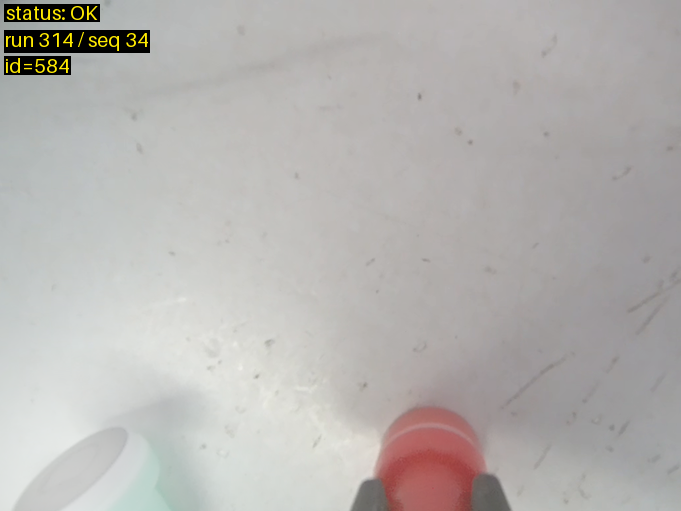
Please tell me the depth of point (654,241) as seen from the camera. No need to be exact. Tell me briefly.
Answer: The camera depth at point (654,241) is 0.09 metres.
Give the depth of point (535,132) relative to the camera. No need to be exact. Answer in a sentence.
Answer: From where the picture was taken, point (535,132) is about 0.09 metres away.
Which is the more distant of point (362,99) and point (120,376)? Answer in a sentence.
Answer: Between point (362,99) and point (120,376), the one lying at greater depth is point (120,376).
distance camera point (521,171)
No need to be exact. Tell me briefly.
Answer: Looking through the camera, point (521,171) is about 0.09 metres away.
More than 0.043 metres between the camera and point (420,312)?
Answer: yes
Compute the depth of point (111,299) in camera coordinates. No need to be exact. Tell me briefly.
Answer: Looking through the camera, point (111,299) is about 0.12 metres away.
